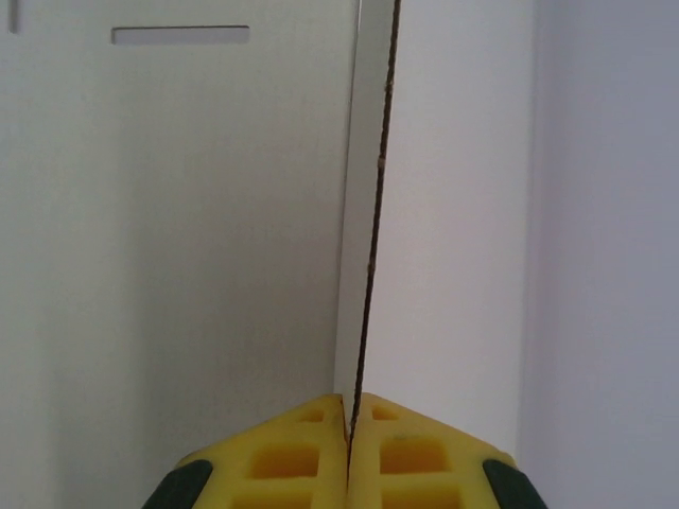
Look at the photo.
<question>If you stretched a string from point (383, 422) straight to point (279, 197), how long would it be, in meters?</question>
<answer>~0.063 m</answer>
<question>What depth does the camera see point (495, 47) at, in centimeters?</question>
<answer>~38.8 cm</answer>
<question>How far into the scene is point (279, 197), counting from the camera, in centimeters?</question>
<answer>~11.1 cm</answer>
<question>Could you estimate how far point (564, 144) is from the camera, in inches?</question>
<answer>~19.7 in</answer>
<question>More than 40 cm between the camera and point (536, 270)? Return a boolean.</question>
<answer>true</answer>
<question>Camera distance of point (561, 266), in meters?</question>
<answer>~0.518 m</answer>
